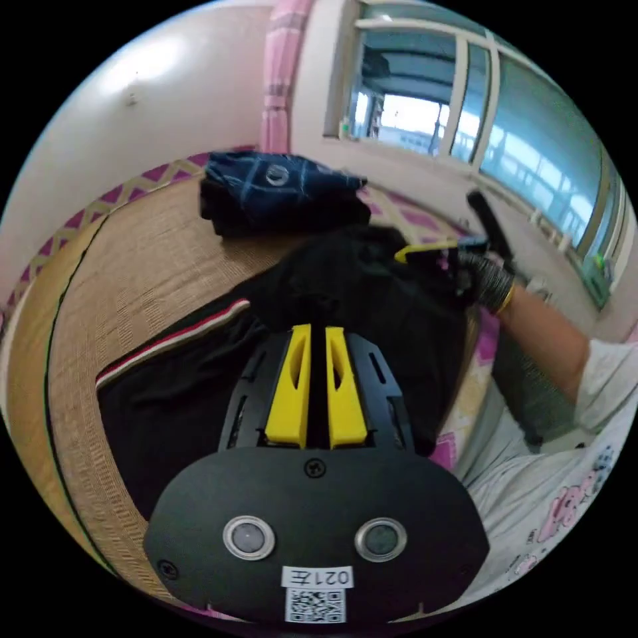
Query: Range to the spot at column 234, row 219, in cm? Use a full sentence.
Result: Measured from the camera, the spot at column 234, row 219 is 34.0 cm away.
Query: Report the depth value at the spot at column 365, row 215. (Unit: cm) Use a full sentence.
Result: Seen from the camera, the spot at column 365, row 215 lies at a depth of 42.5 cm.
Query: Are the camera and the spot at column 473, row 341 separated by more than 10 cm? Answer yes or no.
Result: yes
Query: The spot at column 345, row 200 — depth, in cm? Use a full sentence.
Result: The camera sees the spot at column 345, row 200 at a depth of 40.0 cm.
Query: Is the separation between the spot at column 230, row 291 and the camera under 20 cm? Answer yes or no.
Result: no
